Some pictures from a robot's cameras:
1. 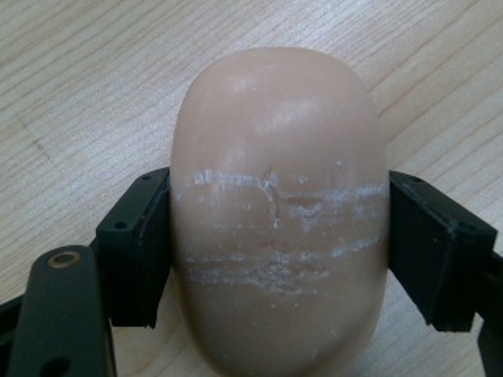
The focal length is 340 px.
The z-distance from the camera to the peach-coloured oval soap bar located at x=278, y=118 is 75 mm.
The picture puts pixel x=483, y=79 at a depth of 106 mm.
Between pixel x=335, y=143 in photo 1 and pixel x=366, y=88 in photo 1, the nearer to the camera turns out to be pixel x=335, y=143 in photo 1.
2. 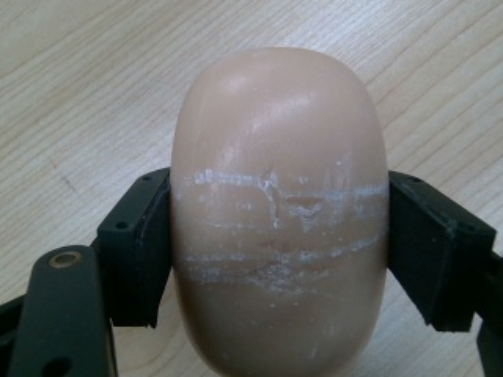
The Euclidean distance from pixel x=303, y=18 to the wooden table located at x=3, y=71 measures 119 mm.
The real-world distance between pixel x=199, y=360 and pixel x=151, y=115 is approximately 97 mm.
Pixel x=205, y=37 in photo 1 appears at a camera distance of 103 mm.
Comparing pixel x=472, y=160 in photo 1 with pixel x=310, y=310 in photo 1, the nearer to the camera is pixel x=310, y=310 in photo 1.
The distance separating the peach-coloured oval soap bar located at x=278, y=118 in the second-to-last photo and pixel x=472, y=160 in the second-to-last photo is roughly 71 mm.
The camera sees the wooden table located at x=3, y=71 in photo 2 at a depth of 131 mm.
